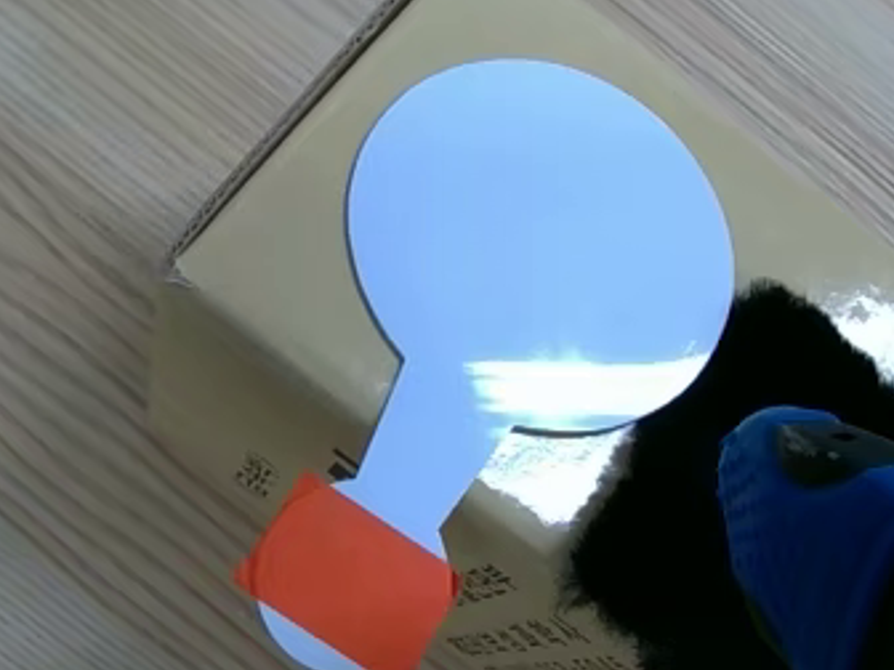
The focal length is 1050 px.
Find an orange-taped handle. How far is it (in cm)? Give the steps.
Position in the image: (333, 570)
Edges: (268, 526), (431, 632)
Apparent span = √((431 − 268)² + (632 − 526)²) = 194 px
Actual span ≈ 3.0 cm
Depth = focal length × actual span / apparent span = 1050 × 3.0 / 194 = 16.2 cm
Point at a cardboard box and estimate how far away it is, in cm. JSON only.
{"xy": [275, 365], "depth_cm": 16.6}
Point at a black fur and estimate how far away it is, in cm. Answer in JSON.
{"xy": [653, 570], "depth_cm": 16.9}
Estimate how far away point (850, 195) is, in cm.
34.3
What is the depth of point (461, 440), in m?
0.168
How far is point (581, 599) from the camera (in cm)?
16.8
